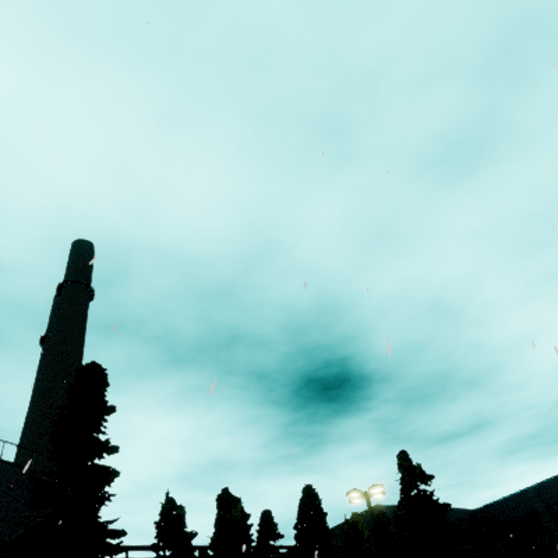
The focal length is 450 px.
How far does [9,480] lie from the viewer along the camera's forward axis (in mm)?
22980

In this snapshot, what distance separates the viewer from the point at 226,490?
1643 inches

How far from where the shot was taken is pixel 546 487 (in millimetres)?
49423

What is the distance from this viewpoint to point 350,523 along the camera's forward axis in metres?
41.7

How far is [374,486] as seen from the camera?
24.7 m
